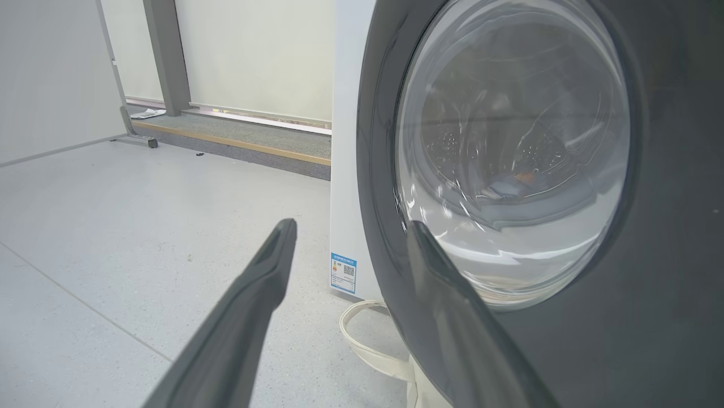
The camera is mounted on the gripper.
I'm checking: pixel (x=258, y=88) further than 1 m from the camera? (Y/N) Answer: Y.
How far from the camera would you say pixel (x=81, y=23) is? (in meters) Answer: 1.43 m from the camera.
From where this photo was taken, how far away is the blue label? (in meters)
It may not be in the frame, in which case answer "None". Answer: 0.72 m from the camera.
